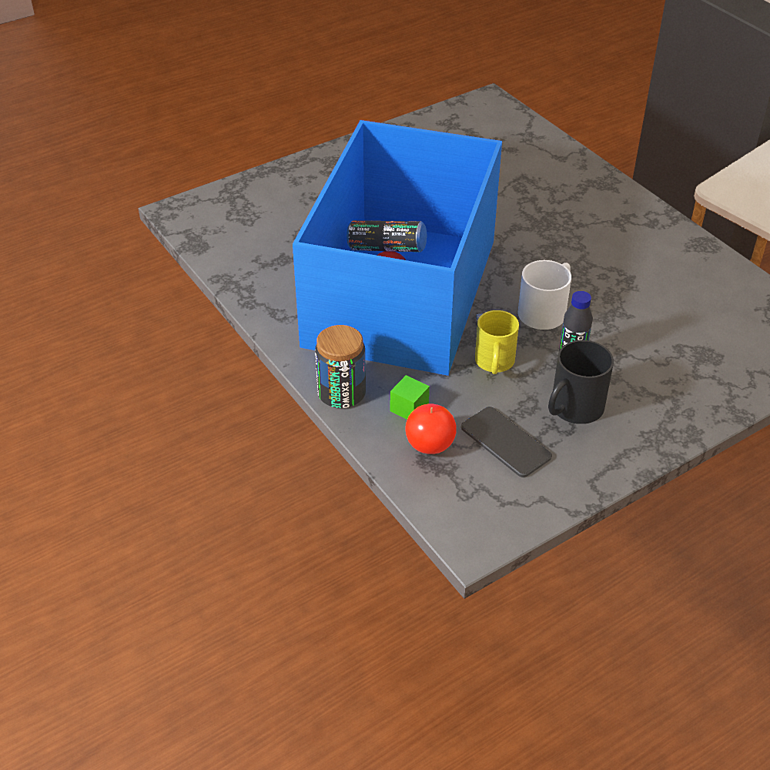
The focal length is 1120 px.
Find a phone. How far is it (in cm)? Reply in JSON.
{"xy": [506, 441], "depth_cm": 175.1}
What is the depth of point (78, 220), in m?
3.40
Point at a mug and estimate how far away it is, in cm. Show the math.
Position in the image: (579, 390)
Edges: (573, 423), (589, 340)
Apparent size = √((589 - 573)² + (423 - 340)²) = 85 px
Real size ≈ 13.3 cm
Distance from the camera = focal length × real size / apparent size = 1120 × 13.3 / 85 = 175.2 cm
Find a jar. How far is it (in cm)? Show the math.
Position in the image: (340, 366)
Edges: (338, 325), (343, 407)
Apparent size = √((343 - 338)² + (407 - 325)²) = 82 px
Real size ≈ 13.3 cm
Distance from the camera = focal length × real size / apparent size = 1120 × 13.3 / 82 = 181.7 cm
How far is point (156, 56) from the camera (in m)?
4.12
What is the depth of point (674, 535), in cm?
254.7
